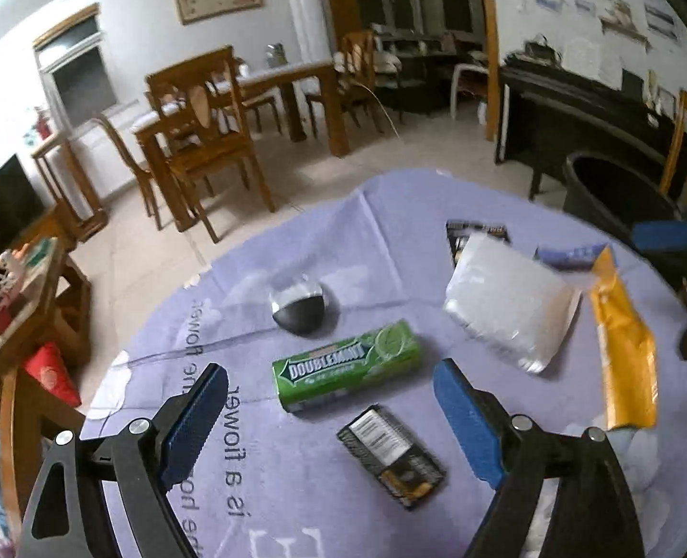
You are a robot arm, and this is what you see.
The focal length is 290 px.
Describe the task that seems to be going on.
Picking up small items from a table
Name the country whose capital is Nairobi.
Kenya
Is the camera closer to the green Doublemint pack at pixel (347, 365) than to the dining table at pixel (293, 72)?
yes
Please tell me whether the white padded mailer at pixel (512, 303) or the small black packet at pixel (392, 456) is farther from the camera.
the white padded mailer
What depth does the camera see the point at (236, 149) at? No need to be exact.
around 54 inches
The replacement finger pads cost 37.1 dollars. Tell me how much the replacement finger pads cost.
The replacement finger pads cost 37.1 dollars.
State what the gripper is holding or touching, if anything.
Nothing, it looks empty
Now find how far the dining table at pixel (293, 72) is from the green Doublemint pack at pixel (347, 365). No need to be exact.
around 77 inches
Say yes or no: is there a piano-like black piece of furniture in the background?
Yes
